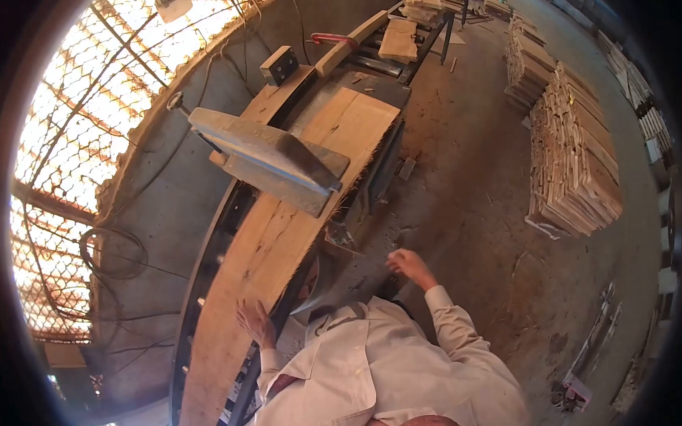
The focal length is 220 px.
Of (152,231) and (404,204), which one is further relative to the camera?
(404,204)

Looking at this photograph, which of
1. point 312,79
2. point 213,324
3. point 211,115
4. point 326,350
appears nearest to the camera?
point 326,350

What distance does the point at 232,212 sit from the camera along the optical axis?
812 mm

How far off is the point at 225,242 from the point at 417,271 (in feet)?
2.292

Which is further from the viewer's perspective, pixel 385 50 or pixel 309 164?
pixel 385 50

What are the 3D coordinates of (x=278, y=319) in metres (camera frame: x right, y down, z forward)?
(-0.206, 0.340, 0.632)

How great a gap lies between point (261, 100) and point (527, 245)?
86.84 inches

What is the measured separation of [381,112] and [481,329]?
165.1 centimetres

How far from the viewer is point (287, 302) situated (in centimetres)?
65.4

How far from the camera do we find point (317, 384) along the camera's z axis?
0.716 ft

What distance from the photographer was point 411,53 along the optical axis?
2.747 ft

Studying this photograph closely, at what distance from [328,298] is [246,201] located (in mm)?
935

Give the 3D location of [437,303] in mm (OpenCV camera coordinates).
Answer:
(248, 233, 495)

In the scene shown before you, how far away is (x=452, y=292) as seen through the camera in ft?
4.702

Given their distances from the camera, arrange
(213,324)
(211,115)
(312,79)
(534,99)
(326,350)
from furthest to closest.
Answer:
(534,99) → (312,79) → (213,324) → (211,115) → (326,350)

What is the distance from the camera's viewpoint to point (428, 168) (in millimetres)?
1641

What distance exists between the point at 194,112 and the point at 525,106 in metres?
2.852

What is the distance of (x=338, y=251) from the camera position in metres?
1.384

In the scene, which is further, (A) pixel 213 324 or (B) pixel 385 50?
(B) pixel 385 50

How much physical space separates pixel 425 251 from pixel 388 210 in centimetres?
41.9

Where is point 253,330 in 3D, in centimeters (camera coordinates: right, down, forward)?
(-25.1, 32.7, 51.9)

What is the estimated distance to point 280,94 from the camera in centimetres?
90.4

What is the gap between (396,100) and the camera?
31.33 inches
